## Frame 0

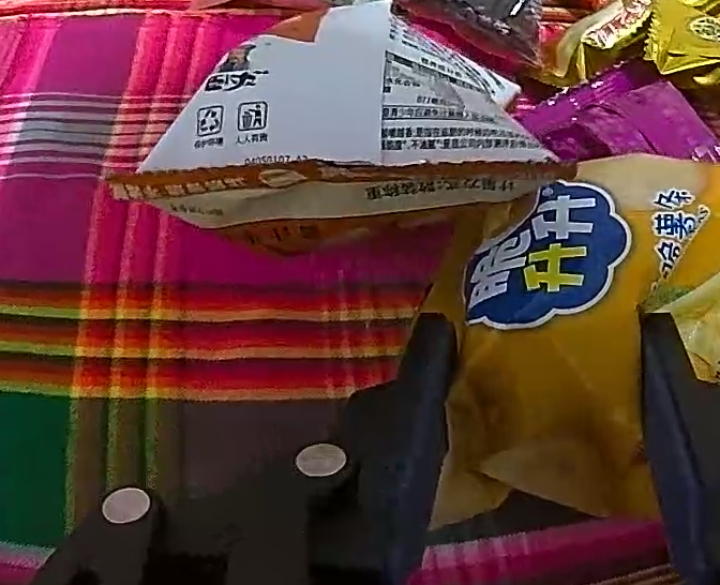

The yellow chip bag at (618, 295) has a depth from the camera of 11.0 cm.
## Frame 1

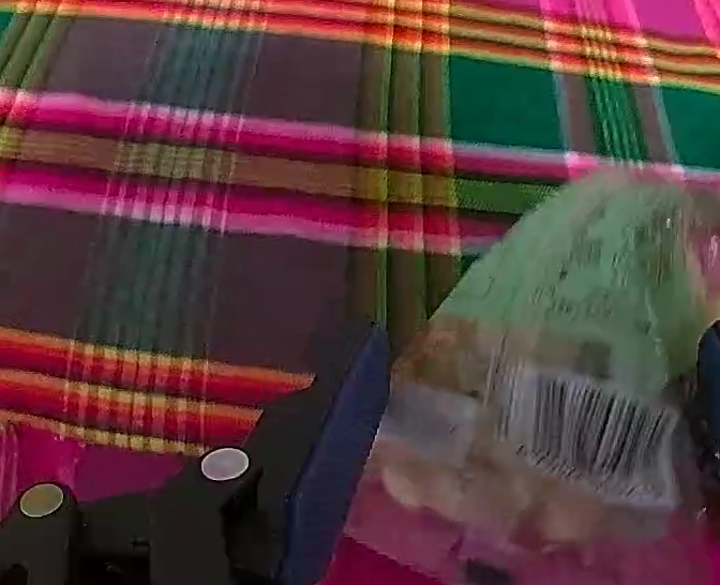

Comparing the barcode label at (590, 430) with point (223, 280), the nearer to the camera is the barcode label at (590, 430).
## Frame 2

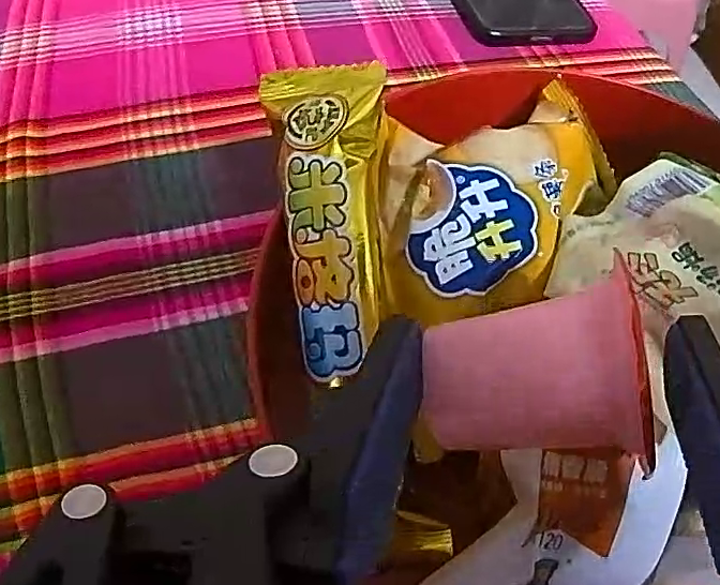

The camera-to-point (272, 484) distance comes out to 8.3 cm.
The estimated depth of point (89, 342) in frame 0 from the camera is 15.8 cm.
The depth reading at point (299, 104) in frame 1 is 19.2 cm.
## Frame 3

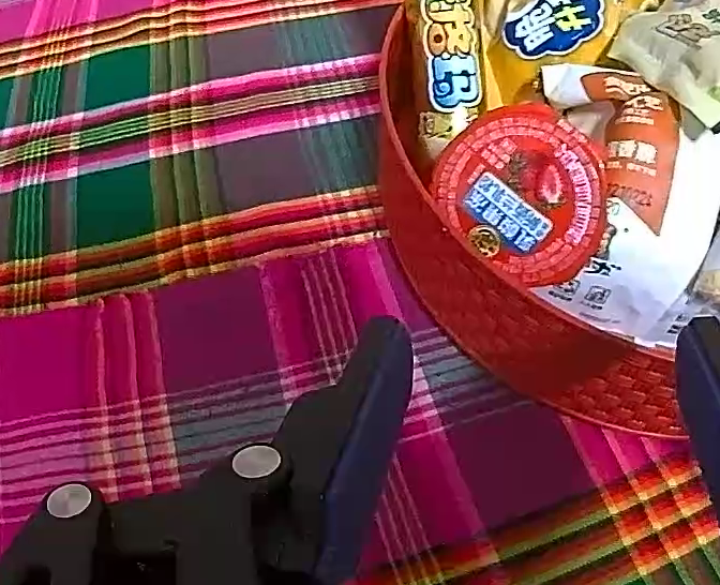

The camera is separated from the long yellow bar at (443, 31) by 19.7 cm.
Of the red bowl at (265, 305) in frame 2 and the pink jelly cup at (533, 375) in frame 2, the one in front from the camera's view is the pink jelly cup.
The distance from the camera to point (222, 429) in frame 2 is 19.8 cm.
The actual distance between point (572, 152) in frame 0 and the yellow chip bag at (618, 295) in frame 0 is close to 6.4 cm.
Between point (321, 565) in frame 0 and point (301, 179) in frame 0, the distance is 7.4 cm.
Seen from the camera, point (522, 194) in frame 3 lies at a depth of 16.2 cm.
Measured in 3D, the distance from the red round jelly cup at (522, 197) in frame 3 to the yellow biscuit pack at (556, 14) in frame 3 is 8.2 cm.
